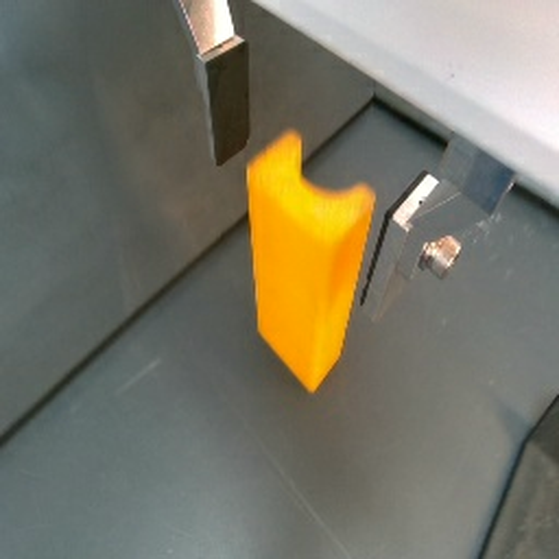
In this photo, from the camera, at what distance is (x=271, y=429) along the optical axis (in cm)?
19.7

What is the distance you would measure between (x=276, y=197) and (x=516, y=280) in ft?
0.664

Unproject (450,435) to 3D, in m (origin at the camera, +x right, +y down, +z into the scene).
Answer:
(0.101, 0.066, 0.193)

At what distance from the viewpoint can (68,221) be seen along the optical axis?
0.660 feet

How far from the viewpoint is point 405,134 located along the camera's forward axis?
1.045 ft

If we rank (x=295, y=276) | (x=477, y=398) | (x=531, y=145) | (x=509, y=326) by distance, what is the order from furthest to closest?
(x=509, y=326)
(x=477, y=398)
(x=295, y=276)
(x=531, y=145)

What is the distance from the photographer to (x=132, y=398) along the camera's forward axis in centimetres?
20.6

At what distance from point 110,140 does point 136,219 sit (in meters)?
0.039

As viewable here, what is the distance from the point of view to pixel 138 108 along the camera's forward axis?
22.0 cm

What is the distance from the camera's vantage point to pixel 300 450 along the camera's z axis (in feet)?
0.626

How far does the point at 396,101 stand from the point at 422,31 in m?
0.284

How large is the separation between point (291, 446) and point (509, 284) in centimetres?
17.8

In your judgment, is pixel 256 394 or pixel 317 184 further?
pixel 317 184

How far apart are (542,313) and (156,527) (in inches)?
10.26

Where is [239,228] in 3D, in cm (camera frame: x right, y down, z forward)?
(-2.6, -3.1, 26.8)

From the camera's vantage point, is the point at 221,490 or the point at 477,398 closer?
the point at 221,490

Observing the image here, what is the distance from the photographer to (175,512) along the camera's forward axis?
0.177m

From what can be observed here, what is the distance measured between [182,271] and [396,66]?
7.56 inches

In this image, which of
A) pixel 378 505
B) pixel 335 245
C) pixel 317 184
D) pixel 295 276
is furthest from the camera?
pixel 317 184

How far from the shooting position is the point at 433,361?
0.214 metres

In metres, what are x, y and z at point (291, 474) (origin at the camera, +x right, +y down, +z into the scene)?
(0.010, 0.079, 0.185)

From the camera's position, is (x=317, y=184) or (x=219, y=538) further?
(x=317, y=184)

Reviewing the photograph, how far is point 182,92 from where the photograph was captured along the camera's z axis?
23.4 centimetres
